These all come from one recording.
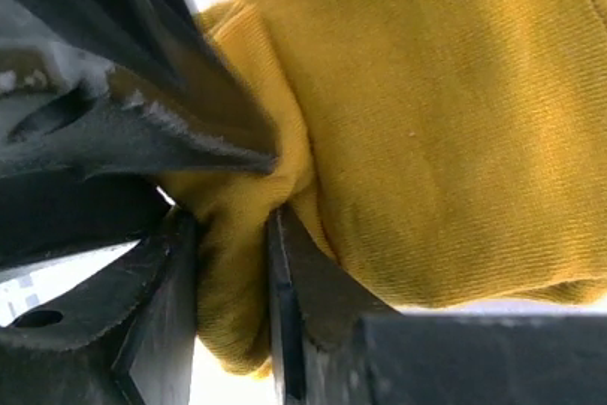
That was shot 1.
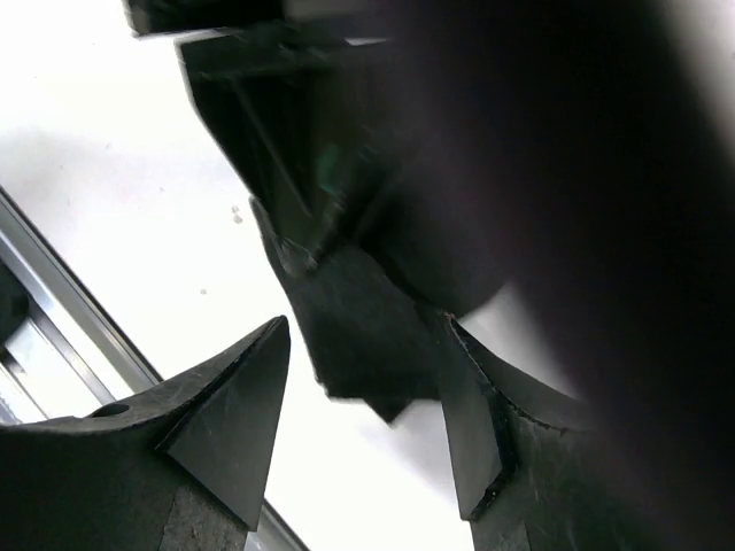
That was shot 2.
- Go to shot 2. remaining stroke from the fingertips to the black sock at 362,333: 0.7 cm
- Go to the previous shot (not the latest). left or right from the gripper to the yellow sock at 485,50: Right
